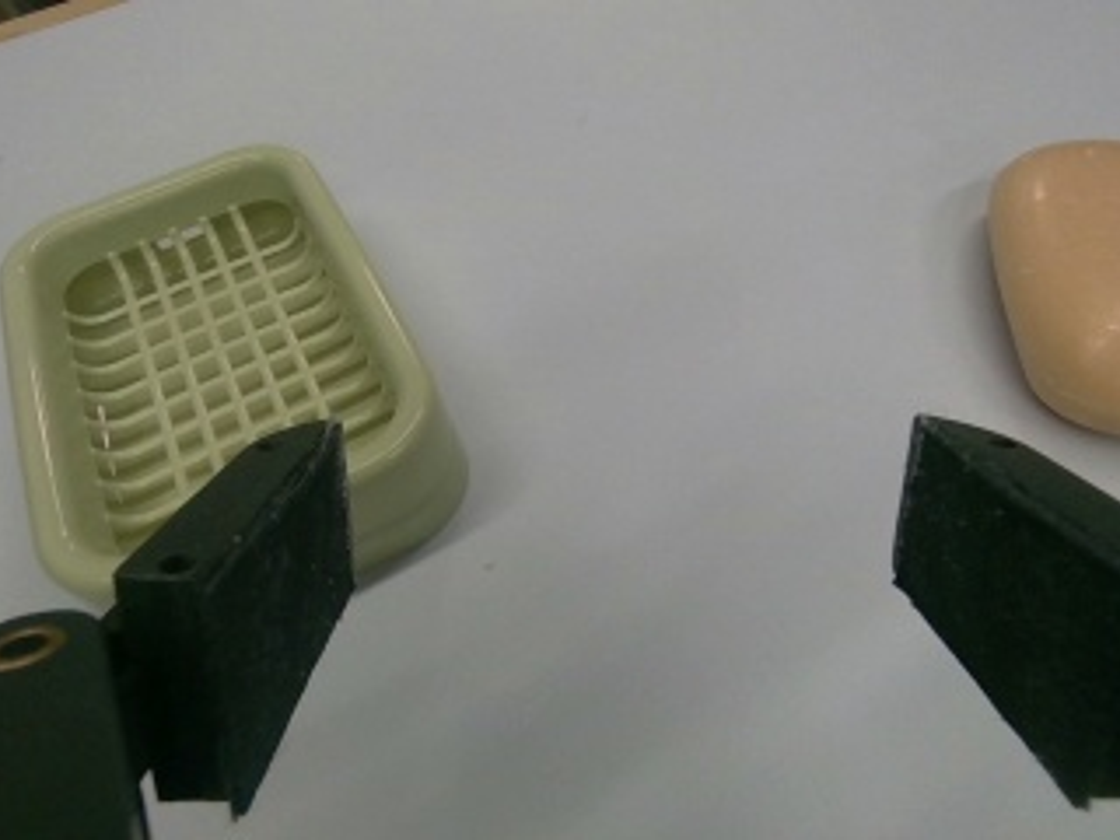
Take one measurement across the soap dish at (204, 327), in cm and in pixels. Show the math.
Actual span ≈ 8.4 cm
Edge pixels: (22, 467), (399, 326)
Apparent span = √((399 − 22)² + (467 − 326)²) = 403 px
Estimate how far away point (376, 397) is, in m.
0.18
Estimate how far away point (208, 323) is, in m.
0.20
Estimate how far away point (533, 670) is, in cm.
15.6
